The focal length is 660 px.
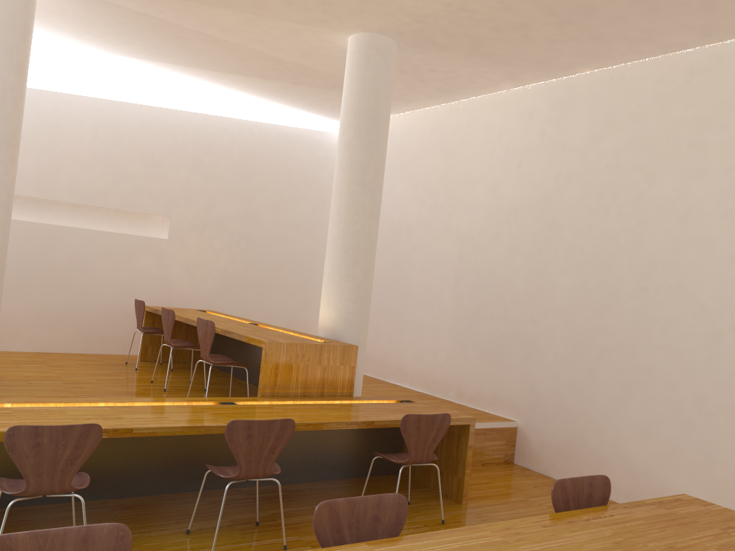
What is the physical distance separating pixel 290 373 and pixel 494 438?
2108mm

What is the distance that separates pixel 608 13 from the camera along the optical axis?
4.50m

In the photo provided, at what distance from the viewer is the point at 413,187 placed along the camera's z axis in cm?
756

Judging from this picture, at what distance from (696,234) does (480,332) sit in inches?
90.4

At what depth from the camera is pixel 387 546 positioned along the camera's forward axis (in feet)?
6.89

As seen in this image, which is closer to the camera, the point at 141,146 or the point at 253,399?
the point at 253,399

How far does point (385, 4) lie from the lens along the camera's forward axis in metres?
4.93

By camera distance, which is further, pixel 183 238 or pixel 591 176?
pixel 183 238

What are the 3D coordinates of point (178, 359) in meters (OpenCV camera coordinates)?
(-2.12, 0.94, 7.38)

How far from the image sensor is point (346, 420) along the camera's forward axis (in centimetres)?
401

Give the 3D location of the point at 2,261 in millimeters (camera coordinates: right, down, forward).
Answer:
(-2918, -112, 5264)

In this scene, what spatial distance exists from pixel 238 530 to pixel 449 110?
16.4 ft

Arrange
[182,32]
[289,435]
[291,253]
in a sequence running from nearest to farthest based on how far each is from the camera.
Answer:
[289,435], [182,32], [291,253]

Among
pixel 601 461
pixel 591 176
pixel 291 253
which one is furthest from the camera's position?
pixel 291 253

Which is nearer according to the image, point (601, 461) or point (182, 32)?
point (601, 461)

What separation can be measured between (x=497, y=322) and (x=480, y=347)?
1.06ft

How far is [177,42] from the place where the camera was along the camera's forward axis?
6349 mm

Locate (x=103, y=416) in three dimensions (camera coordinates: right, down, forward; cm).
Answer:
(-139, 74, 348)

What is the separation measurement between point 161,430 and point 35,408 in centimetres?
71

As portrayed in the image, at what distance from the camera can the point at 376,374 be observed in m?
7.81

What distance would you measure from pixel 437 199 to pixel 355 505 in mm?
5226

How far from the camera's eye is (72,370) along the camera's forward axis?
6116 millimetres

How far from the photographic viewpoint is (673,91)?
16.1 feet
